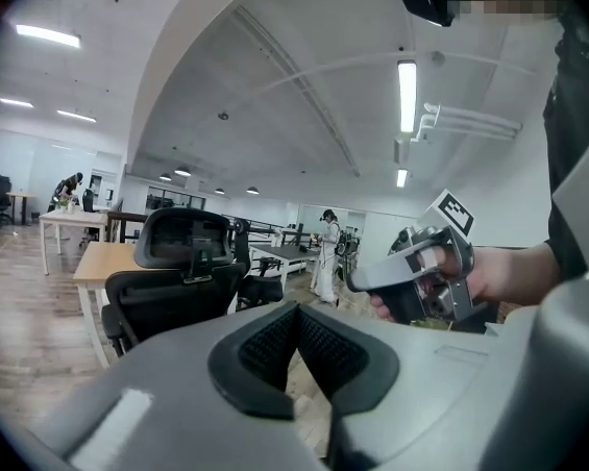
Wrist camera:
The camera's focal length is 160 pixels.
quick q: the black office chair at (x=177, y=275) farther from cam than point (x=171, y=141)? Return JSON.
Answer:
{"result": false}
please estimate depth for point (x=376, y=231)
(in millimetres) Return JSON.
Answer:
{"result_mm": 5041}
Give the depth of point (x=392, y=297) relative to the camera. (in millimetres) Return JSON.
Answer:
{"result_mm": 165}
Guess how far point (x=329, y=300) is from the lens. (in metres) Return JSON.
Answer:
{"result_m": 2.749}
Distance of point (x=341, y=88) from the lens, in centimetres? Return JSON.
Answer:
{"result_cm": 185.0}
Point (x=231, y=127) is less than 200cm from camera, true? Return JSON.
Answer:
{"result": false}
